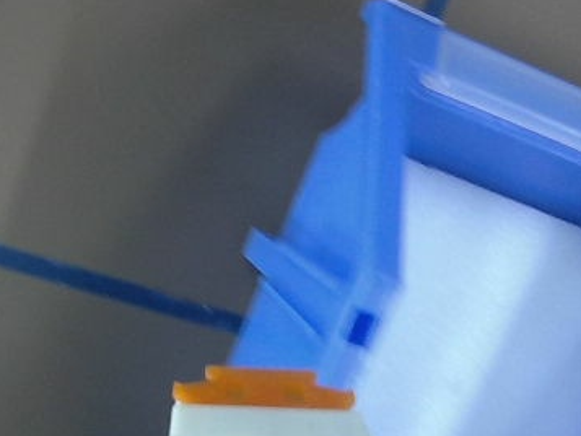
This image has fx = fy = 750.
The blue bin at (526, 366) lies at roughly 38.8 centimetres from the camera.
The spot at (414, 279) lies at roughly 36.6 centimetres from the camera.
The spot at (199, 10) lies at roughly 31.4 centimetres from the camera.
The spot at (482, 414) lies at roughly 38.6 centimetres from the camera.
